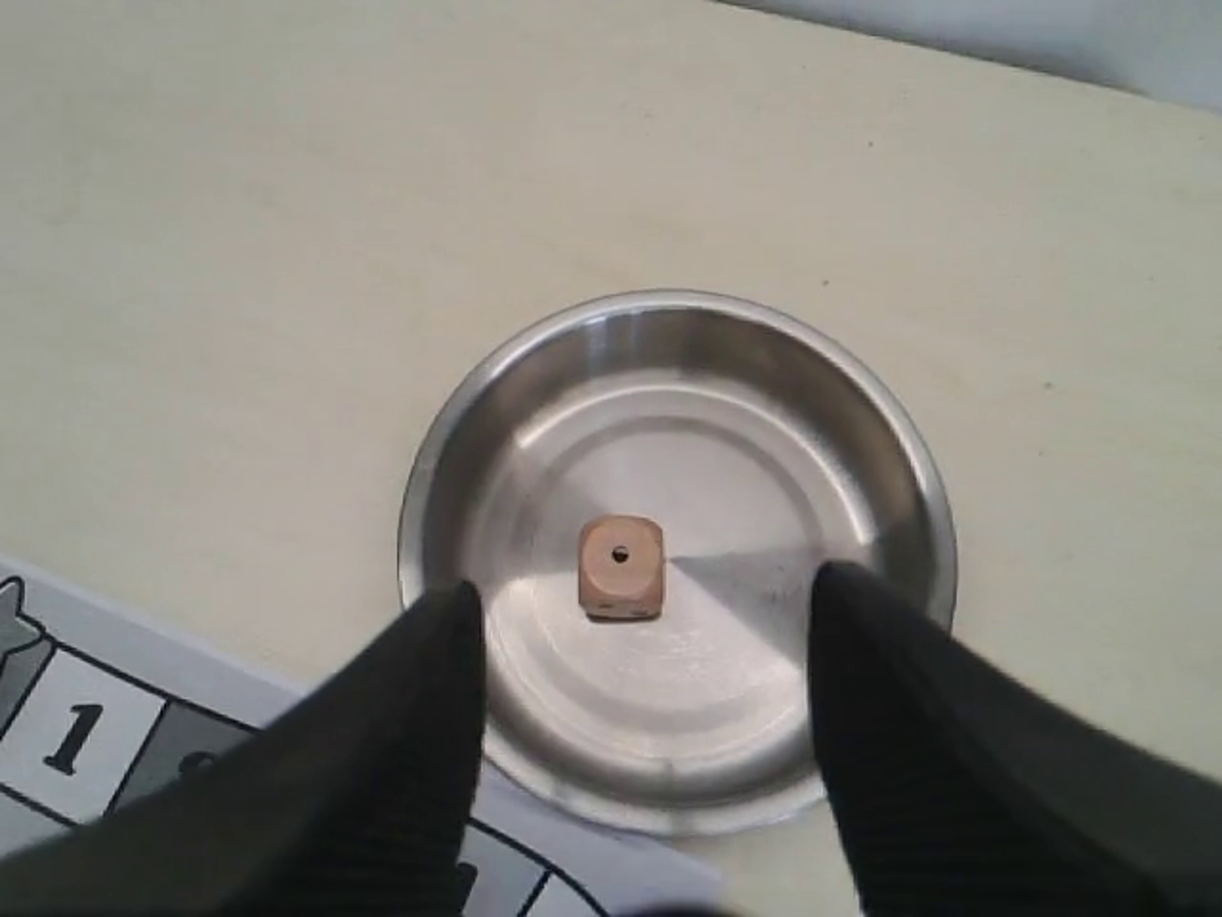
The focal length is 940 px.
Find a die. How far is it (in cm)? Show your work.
Position in the image: (619, 568)
Opposite edges: (621, 516), (621, 621)
Size in the image = 621 - 516 = 105 px
Physical size ≈ 3.7 cm
Depth = focal length × physical size / size in the image = 940 × 3.7 / 105 = 33.1 cm
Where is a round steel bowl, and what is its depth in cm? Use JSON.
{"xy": [764, 755], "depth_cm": 31.2}
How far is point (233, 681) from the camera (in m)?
0.327
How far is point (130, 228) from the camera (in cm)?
40.1
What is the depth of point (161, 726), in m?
0.321
